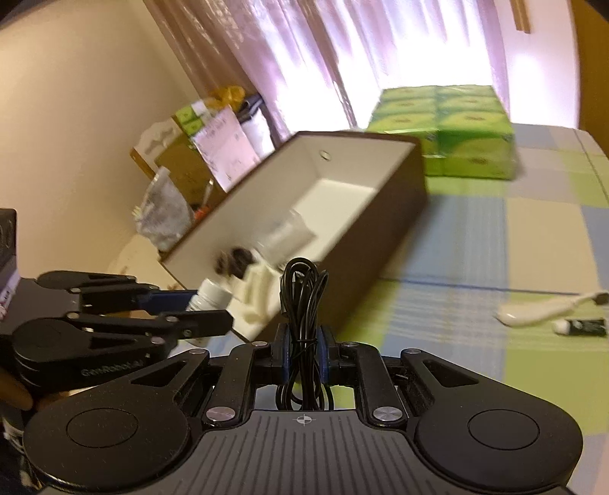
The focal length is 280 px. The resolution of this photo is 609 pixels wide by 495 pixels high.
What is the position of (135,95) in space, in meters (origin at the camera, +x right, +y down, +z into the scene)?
(-0.994, -1.018, 1.283)

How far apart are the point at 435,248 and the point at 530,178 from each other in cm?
24.8

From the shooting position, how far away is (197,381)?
0.244 feet

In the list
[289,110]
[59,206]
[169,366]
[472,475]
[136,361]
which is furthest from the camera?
[289,110]

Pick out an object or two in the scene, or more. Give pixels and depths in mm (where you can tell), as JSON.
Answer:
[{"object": "coiled black cable", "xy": [302, 304]}, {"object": "white toothbrush", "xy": [541, 310], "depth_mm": 235}, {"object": "small dark tube", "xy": [582, 326]}]

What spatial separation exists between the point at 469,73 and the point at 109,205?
77.62 inches

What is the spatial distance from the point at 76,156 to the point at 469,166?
5.447 feet

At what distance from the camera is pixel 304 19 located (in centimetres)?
100.6

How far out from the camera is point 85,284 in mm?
155

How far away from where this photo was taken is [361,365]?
0.079 meters

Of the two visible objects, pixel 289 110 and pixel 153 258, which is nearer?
pixel 153 258

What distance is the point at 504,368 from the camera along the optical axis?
22.3 centimetres

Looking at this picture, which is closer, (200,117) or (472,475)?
(472,475)

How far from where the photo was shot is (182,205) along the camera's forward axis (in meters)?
1.108

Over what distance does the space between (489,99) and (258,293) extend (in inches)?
21.42

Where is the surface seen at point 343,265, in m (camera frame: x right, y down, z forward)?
(0.043, 0.002, 0.282)

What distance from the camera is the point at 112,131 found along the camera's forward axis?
1.223 metres

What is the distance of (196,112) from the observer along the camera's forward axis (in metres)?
1.196
